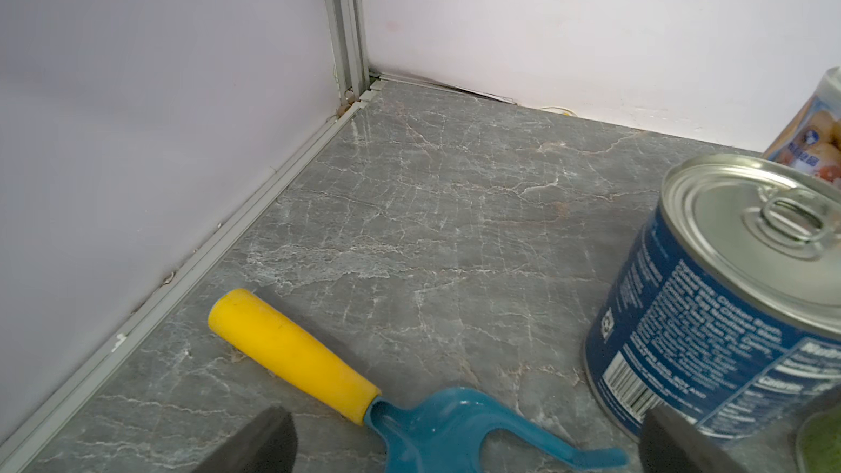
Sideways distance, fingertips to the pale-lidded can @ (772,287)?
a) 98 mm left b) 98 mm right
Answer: b) 98 mm right
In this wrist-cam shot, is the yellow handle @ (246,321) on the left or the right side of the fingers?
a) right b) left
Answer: b) left
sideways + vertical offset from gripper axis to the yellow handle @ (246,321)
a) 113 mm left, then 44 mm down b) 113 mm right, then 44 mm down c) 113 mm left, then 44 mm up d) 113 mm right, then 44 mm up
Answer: a) 113 mm left, then 44 mm down
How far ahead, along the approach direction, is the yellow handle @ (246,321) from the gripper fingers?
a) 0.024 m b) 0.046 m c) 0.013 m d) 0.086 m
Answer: d) 0.086 m
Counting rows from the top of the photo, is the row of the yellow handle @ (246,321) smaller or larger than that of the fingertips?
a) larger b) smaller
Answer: b) smaller
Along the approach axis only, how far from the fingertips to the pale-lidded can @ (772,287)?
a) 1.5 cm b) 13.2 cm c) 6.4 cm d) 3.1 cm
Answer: d) 3.1 cm
